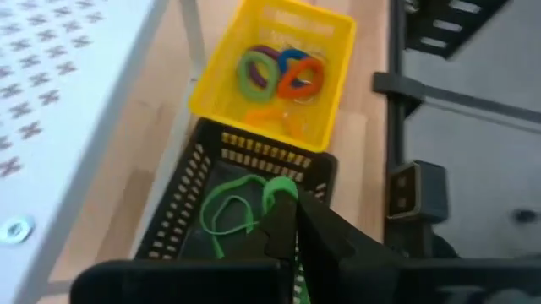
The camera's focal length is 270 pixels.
distance from camera to the surface at (183,279)? Use a full sentence.
Answer: Seen from the camera, the surface at (183,279) lies at a depth of 35 millimetres.
does the camera sit more than 530 millimetres from the surface at (401,186)
Return a boolean.
Answer: false
distance camera the surface at (226,176)
Use a full sentence.
Answer: Looking through the camera, the surface at (226,176) is about 249 millimetres away.
